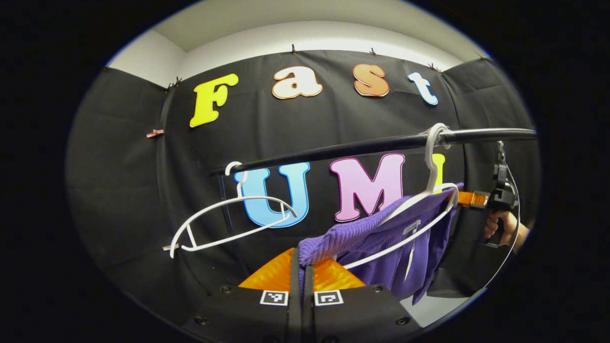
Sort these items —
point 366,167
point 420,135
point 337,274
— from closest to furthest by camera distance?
point 337,274 < point 420,135 < point 366,167

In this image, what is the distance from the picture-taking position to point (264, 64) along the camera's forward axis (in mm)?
628

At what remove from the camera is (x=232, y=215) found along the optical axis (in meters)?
0.638

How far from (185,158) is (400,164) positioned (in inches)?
38.66

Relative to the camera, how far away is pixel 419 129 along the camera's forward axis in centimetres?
61.2

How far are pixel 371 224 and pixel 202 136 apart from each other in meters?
0.771

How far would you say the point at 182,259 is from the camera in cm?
59.6

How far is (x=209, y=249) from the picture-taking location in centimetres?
65.3

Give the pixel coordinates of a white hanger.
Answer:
[433, 175]

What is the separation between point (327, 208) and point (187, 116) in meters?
0.853

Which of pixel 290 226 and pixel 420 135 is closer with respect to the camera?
pixel 420 135

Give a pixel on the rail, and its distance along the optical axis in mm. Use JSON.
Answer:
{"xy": [362, 146], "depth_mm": 172}

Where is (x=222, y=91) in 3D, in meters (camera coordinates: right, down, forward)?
(-0.402, -0.455, 0.617)

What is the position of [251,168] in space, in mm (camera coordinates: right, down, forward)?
(-99, -8, 284)

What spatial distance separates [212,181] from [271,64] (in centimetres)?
72.0

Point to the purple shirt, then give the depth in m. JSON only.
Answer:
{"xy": [381, 243], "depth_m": 0.156}

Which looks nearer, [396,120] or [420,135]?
[420,135]

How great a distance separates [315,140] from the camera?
0.643 m

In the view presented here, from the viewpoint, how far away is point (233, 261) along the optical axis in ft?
2.180

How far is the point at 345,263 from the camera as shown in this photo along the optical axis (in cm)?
15.0
